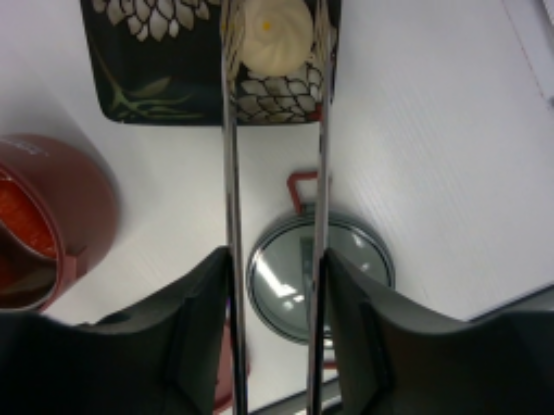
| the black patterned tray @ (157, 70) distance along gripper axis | 7.2 in |
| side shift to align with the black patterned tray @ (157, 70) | left: 3.9 in |
